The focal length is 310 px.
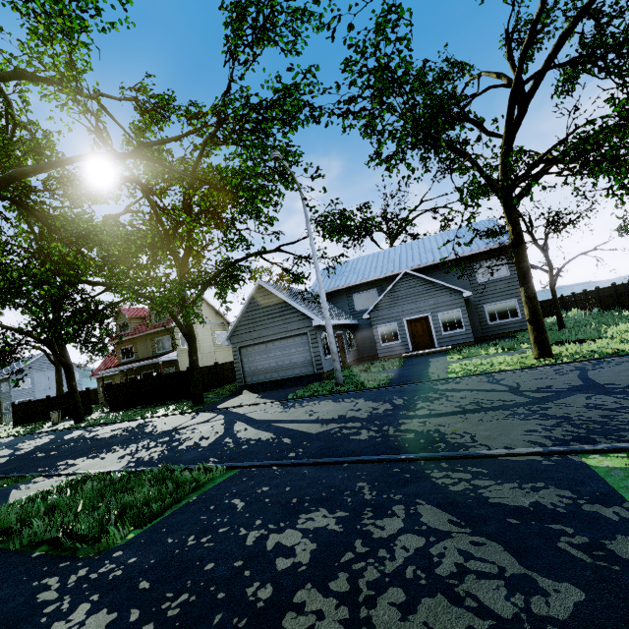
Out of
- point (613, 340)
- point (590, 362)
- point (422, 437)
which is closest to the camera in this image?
point (422, 437)

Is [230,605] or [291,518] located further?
[291,518]

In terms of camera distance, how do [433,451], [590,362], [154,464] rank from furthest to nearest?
[590,362], [154,464], [433,451]

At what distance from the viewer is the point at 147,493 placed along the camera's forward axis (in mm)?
5332

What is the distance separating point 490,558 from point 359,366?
16542 millimetres

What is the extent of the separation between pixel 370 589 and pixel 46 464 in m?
12.2

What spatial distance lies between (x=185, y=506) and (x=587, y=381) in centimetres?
885

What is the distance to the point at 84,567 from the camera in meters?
3.51

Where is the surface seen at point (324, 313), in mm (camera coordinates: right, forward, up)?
(474, 14461, 68)

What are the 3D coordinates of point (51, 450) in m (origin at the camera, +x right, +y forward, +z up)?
(-10.55, 12.62, -5.46)

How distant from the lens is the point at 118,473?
720 cm

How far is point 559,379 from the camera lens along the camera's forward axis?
807 centimetres

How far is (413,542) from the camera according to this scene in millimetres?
2902

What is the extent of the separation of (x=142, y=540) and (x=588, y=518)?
4.79 meters

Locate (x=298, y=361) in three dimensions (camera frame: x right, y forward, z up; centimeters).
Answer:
(-96, 1866, -277)

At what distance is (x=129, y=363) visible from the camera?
29.4 meters

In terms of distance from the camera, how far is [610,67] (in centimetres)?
966

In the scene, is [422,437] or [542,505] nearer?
[542,505]

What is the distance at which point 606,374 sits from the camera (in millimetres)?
7656

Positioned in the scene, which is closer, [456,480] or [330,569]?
[330,569]

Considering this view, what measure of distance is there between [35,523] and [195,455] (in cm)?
333

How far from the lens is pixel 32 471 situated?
379 inches

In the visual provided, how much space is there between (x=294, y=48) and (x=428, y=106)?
600 centimetres
